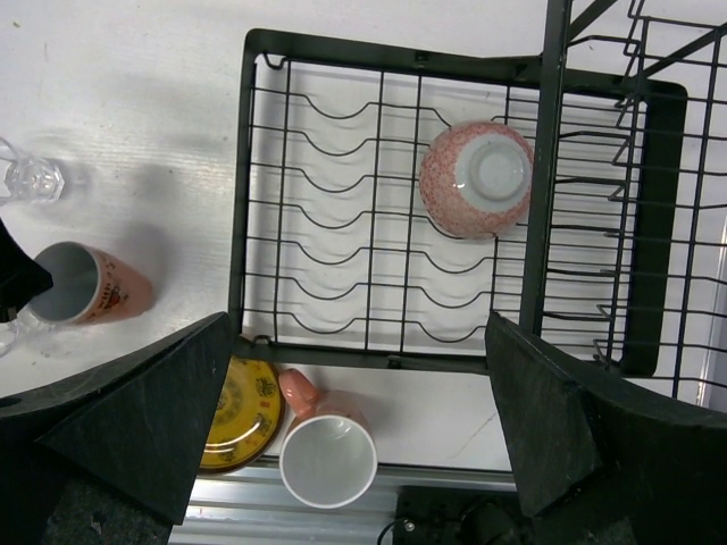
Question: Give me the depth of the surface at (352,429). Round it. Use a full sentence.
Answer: Looking through the camera, the surface at (352,429) is about 0.42 m away.

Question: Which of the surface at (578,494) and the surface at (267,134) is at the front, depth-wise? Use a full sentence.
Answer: Of the surface at (578,494) and the surface at (267,134), the lower depth value goes to the surface at (578,494).

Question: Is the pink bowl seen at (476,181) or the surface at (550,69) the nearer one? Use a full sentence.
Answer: Looking at the pink bowl seen at (476,181) and the surface at (550,69), the camera sits closer to the surface at (550,69).

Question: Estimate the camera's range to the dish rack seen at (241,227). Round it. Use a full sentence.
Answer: The dish rack seen at (241,227) is at a depth of 0.42 m.

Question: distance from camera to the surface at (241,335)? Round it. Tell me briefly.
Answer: The depth of the surface at (241,335) is 0.43 m.

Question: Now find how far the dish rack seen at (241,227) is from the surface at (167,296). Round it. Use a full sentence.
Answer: The distance from the surface at (167,296) to the dish rack seen at (241,227) is 0.11 m.

